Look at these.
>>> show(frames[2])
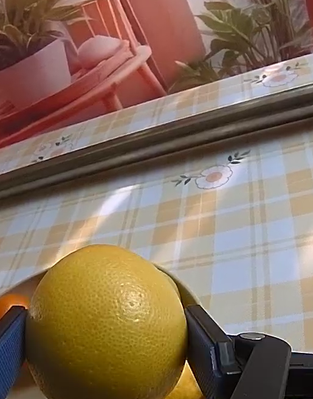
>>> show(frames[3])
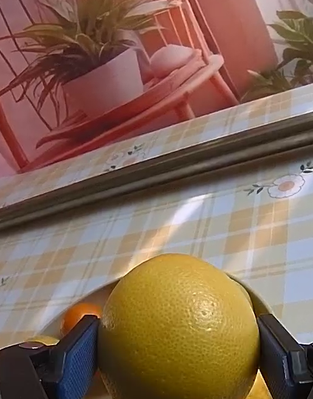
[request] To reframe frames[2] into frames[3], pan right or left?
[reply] left
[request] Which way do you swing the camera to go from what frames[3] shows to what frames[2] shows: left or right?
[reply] right
